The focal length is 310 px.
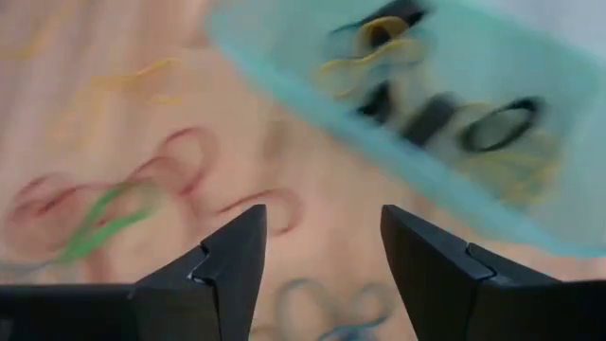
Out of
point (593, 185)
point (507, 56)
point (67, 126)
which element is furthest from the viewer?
point (67, 126)

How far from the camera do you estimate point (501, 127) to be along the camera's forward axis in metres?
0.226

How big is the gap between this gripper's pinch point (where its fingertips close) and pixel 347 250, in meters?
0.112

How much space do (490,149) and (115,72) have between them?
1.040 ft

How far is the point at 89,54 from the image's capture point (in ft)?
0.929

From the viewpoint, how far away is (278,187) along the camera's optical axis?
0.230m

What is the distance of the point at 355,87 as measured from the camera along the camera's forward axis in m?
0.246

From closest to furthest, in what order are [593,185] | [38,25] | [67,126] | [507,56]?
[593,185], [507,56], [67,126], [38,25]

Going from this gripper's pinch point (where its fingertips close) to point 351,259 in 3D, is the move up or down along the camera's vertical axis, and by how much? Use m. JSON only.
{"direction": "down", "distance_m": 0.043}

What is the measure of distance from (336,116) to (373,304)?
137 mm

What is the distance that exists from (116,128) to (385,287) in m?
0.246

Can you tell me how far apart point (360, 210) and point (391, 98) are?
92 mm

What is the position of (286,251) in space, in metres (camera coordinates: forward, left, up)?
(0.216, 0.010, -0.058)

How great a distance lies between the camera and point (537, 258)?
19.9 centimetres

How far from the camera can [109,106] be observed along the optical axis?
0.869ft

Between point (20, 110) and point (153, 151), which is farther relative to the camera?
point (20, 110)

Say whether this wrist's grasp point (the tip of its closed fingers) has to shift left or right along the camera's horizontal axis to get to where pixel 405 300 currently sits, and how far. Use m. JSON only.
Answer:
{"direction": "right", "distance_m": 0.020}

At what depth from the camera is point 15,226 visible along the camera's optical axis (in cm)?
24.1

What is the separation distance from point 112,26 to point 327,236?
0.917 feet

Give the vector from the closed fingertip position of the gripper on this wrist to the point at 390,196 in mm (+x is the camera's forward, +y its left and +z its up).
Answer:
(111, -53, -1)

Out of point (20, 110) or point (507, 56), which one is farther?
point (20, 110)

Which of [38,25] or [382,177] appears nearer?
[382,177]

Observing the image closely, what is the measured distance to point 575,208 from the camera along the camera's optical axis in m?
0.204

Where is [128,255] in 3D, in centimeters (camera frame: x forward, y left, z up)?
(22.6, 12.8, -6.4)

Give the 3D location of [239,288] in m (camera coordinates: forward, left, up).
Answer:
(0.073, 0.015, -0.028)

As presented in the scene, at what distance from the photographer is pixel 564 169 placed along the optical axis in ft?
0.695

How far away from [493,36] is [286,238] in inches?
9.10
